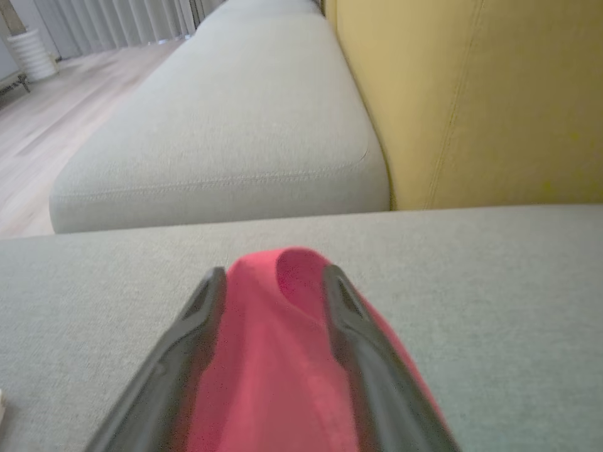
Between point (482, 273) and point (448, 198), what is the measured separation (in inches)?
7.40

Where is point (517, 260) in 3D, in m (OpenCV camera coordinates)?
(0.162, 0.027, 0.245)

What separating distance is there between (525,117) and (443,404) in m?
0.294

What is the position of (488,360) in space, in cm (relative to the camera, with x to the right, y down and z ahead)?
(10.8, 7.8, 18.1)

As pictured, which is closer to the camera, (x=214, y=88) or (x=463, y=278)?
(x=463, y=278)

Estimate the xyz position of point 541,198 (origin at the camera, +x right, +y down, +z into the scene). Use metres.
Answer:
(0.277, -0.032, 0.383)

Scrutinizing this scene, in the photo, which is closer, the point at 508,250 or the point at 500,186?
the point at 508,250

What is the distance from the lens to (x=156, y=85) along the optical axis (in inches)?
28.08

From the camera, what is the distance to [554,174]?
0.364m

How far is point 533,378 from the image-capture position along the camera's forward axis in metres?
0.173

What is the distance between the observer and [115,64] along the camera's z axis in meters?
2.588

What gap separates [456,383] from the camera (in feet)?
0.561

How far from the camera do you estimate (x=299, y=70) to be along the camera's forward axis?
0.684 metres

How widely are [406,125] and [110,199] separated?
17.10 inches

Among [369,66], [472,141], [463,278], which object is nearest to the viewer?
[463,278]

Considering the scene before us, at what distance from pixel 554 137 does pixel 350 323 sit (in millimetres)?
368

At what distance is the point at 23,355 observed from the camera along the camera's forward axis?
194mm

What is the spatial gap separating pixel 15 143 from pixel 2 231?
2.980ft

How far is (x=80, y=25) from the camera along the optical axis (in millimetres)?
2987

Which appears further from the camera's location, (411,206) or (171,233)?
(411,206)

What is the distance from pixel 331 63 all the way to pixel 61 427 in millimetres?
787

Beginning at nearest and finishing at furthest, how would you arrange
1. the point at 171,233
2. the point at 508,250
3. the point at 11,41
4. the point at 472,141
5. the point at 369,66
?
the point at 508,250 < the point at 171,233 < the point at 472,141 < the point at 369,66 < the point at 11,41

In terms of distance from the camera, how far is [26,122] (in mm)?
1780
